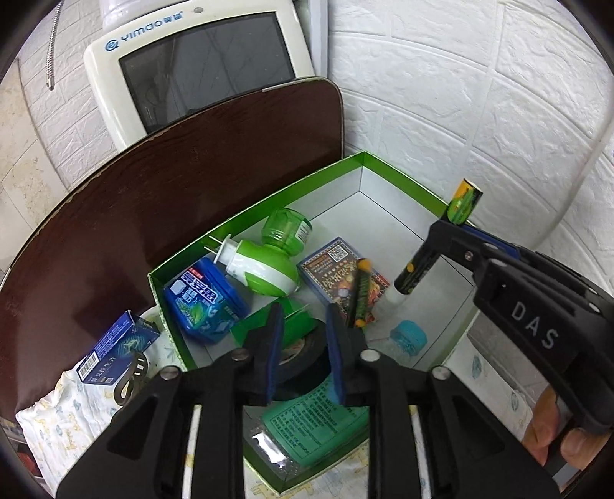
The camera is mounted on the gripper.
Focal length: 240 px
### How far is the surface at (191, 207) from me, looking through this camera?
18.4 cm.

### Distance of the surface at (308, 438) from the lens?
Looks like 11.5 cm.

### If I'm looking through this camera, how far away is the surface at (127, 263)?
That's 16.6 cm.

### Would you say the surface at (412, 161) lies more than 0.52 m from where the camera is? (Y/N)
N

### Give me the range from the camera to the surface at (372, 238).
Somewhere near 27.4 cm.

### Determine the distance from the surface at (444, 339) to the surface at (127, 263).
The distance is about 31.1 cm.

